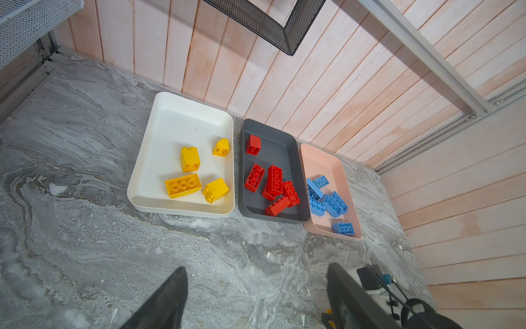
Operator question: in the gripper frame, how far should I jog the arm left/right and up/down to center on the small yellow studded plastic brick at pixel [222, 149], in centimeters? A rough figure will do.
left by 8 / down by 7
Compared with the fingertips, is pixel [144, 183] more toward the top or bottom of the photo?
top
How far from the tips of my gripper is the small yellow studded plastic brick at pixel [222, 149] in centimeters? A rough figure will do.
38
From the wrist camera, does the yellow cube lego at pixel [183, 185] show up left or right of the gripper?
left
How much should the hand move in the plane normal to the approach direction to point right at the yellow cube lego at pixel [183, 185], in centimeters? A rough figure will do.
left by 15 / down by 11
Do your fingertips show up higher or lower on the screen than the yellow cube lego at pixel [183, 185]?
lower
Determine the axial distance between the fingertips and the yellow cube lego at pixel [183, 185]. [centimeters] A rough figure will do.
26
